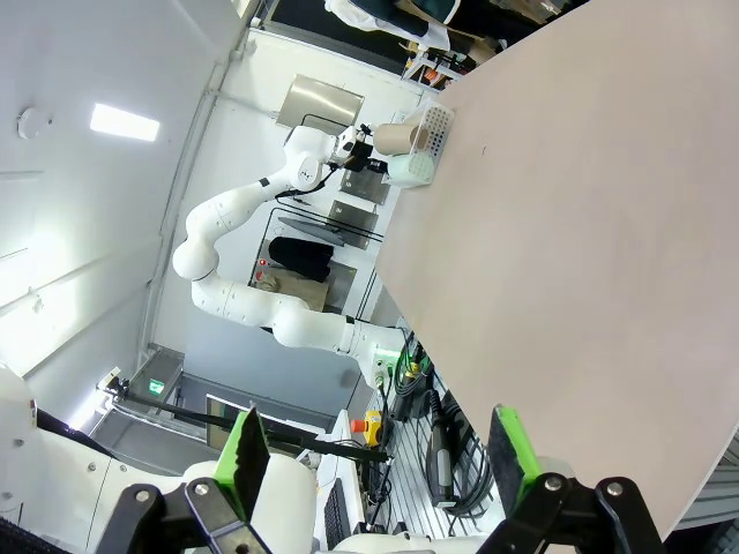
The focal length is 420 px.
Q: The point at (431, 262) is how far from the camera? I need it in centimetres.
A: 80.0
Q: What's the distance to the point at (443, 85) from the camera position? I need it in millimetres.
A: 3223
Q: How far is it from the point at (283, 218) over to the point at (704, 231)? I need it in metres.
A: 4.331
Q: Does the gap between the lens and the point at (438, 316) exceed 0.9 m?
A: no
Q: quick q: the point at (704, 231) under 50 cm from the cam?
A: yes
